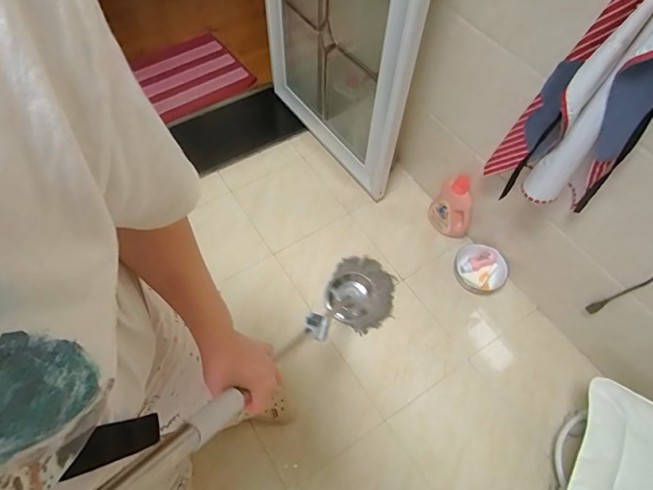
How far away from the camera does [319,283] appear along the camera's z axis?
4.475 ft

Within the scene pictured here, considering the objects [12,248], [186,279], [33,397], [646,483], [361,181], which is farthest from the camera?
[361,181]

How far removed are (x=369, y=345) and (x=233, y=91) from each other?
55.56 inches

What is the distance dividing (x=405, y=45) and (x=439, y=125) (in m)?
0.339

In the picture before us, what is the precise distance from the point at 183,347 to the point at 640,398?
3.562 feet

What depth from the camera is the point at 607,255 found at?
1.037 m

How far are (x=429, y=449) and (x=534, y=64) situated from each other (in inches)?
39.07

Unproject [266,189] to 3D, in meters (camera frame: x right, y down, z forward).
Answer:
(-0.228, -0.212, 1.580)

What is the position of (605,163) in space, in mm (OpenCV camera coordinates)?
(575, -167, 858)

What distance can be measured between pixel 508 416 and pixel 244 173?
121.2 centimetres

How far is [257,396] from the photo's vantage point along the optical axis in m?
0.493

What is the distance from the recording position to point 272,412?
3.526 ft

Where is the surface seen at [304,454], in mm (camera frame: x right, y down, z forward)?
(-55, 538, 1069)

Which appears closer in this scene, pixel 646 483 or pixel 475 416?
pixel 646 483

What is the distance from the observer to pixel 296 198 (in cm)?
154.9

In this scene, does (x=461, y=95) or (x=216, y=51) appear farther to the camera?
(x=216, y=51)

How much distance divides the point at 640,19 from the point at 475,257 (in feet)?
2.643

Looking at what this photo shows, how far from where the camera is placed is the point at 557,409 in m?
1.152

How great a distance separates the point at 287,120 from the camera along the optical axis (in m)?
1.885

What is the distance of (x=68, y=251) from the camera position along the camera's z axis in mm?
217

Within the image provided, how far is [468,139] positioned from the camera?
1290 millimetres

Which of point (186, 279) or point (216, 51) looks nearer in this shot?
point (186, 279)

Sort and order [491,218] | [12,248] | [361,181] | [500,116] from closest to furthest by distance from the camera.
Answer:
[12,248]
[500,116]
[491,218]
[361,181]
